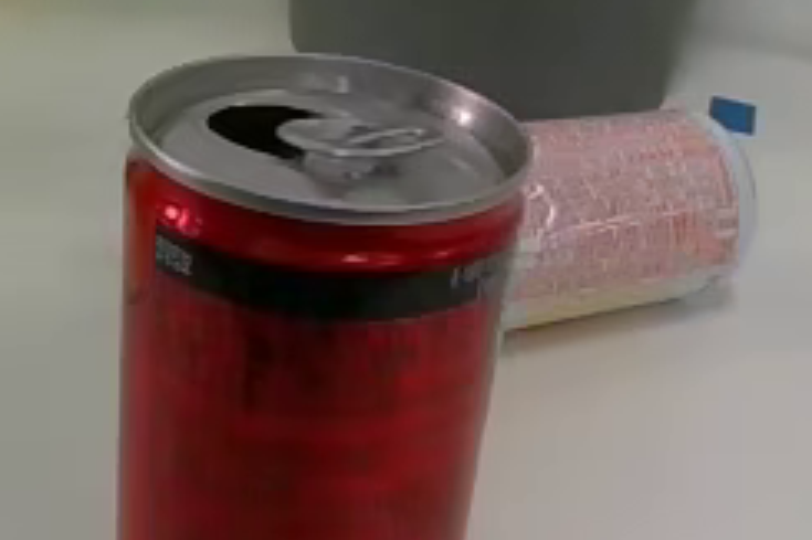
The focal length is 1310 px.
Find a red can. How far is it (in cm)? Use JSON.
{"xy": [309, 425], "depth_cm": 16.0}
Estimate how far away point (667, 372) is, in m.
0.339
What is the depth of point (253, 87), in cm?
18.0
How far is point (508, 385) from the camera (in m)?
0.320
